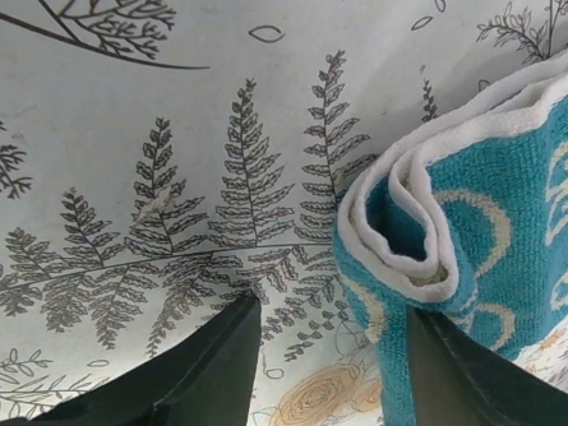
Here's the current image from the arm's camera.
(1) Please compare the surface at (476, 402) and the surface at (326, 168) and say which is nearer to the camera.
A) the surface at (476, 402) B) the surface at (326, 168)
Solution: A
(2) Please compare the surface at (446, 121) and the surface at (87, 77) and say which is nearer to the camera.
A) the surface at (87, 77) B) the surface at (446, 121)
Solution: A
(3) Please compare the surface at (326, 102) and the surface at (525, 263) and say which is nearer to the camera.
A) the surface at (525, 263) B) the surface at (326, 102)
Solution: B
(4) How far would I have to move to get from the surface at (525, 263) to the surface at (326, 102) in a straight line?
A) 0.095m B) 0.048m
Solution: A
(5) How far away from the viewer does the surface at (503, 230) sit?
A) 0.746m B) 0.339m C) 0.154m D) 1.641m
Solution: C
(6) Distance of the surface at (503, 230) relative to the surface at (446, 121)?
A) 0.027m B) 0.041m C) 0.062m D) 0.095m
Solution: B
